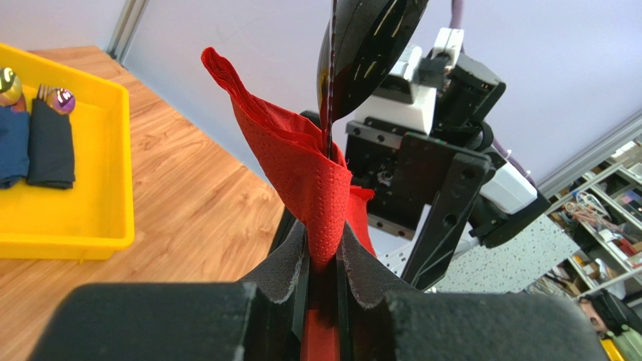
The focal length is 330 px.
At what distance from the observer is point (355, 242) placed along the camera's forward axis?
108 millimetres

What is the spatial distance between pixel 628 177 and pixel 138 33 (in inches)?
208.44

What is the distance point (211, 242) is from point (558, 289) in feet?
14.222

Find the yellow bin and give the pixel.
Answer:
(75, 233)

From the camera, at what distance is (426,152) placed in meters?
0.233

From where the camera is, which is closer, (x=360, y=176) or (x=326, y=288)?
(x=326, y=288)

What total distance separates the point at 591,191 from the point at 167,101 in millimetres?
5125

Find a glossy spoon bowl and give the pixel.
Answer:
(369, 45)

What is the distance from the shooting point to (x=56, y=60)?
0.661 m

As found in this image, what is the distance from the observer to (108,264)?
0.463 metres

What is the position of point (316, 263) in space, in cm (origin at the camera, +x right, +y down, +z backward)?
(-0.3, 2.6, -10.7)

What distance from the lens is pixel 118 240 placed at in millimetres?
433

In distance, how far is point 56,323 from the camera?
3.1 cm

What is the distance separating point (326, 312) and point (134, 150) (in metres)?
0.658

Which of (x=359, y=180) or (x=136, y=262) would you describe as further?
(x=136, y=262)

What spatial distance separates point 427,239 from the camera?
21.8 centimetres

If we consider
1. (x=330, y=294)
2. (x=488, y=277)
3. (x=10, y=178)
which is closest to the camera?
(x=330, y=294)

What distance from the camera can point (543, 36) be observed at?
26.08 inches

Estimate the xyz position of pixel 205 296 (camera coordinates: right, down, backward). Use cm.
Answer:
(-1.2, 1.1, -3.3)
